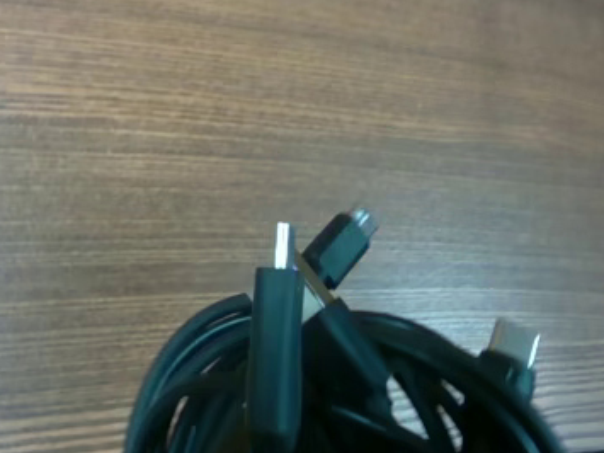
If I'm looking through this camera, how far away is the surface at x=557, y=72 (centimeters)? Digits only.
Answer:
36.9
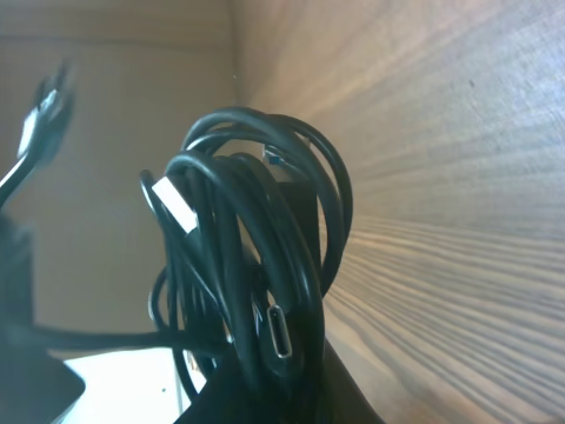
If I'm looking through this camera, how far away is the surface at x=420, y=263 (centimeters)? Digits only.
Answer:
29.4
